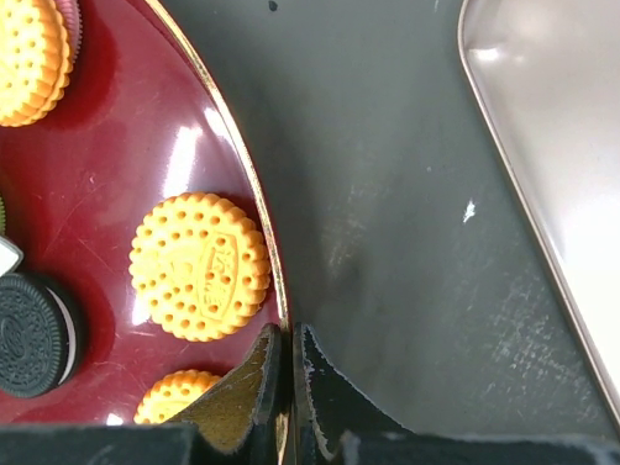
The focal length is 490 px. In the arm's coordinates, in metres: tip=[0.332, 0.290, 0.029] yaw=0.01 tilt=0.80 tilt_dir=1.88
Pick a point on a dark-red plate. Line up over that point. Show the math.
Dark-red plate: pixel (141, 132)
Spot straight below the gripper: (297, 328)
Gap right in the image ≈ -0.051 m
Gap up in the image ≈ 0.063 m
Image right, in the arm's axes = (cos(yaw), sin(yaw)) = (cos(0.01), sin(0.01)) = (1.000, 0.010)
Image up, in the arm's axes = (-sin(yaw), cos(yaw)) = (-0.010, 1.000)
Move = gap right × image right + gap up × image up = -0.051 × (1.000, 0.010) + 0.063 × (-0.010, 1.000) = (-0.052, 0.062) m
New position = tip + move = (0.332, 0.290) + (-0.052, 0.062) = (0.280, 0.352) m
Distance to move = √((-0.052)² + 0.062²) = 0.081 m
Lined up already (within 0.02 m)? 0.081 ≥ 0.02, so no
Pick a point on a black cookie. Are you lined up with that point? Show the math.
Black cookie: pixel (27, 323)
Spot straight below the gripper: (297, 328)
Gap right in the image ≈ -0.092 m
Gap up in the image ≈ -0.002 m
Image right, in the arm's axes = (cos(yaw), sin(yaw)) = (cos(0.01), sin(0.01)) = (1.000, 0.010)
Image up, in the arm's axes = (-sin(yaw), cos(yaw)) = (-0.010, 1.000)
Move = gap right × image right + gap up × image up = -0.092 × (1.000, 0.010) + (-0.002) × (-0.010, 1.000) = (-0.092, -0.003) m
New position = tip + move = (0.332, 0.290) + (-0.092, -0.003) = (0.240, 0.287) m
Distance to move = √((-0.092)² + (-0.003)²) = 0.092 m
Lined up (within 0.02 m)? 0.092 ≥ 0.02, so no
